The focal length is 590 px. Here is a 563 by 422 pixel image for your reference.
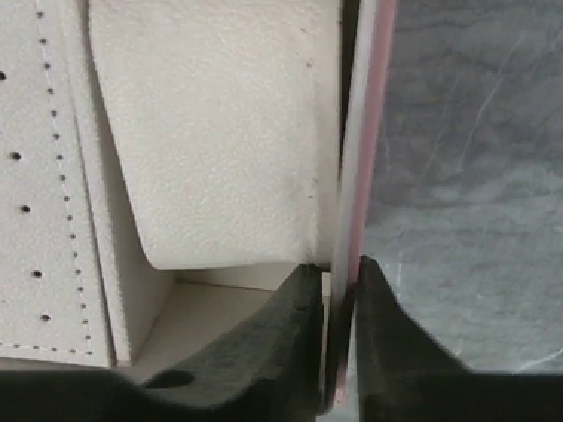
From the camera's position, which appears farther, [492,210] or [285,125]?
[492,210]

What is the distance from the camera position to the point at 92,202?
13.3 centimetres

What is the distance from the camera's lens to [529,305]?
8.42 inches

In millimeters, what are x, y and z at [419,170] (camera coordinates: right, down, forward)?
(47, -14, 193)

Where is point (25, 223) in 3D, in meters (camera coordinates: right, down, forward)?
(-0.056, 0.003, 0.138)

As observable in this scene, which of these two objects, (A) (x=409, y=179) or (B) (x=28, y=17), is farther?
(A) (x=409, y=179)

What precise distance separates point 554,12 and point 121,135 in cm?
12.4

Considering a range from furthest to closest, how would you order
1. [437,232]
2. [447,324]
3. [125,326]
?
[447,324] > [437,232] > [125,326]

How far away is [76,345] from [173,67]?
76 millimetres

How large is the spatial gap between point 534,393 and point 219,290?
16.1cm

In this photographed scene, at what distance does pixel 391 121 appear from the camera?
0.185 metres

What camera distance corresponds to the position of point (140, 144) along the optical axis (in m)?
0.128

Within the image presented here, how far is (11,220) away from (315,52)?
0.256 ft

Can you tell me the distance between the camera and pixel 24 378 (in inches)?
1.45

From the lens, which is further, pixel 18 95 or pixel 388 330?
pixel 18 95

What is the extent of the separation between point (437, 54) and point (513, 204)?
0.060 metres

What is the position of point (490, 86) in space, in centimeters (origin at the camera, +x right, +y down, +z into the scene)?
(6.5, -3.9, 17.4)

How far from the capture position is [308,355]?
11.2 centimetres

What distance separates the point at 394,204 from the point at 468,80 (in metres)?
0.050

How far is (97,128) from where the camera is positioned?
0.125 m

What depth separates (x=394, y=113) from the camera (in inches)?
7.25

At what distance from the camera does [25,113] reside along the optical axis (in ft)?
0.408

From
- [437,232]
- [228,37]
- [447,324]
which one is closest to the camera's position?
[228,37]
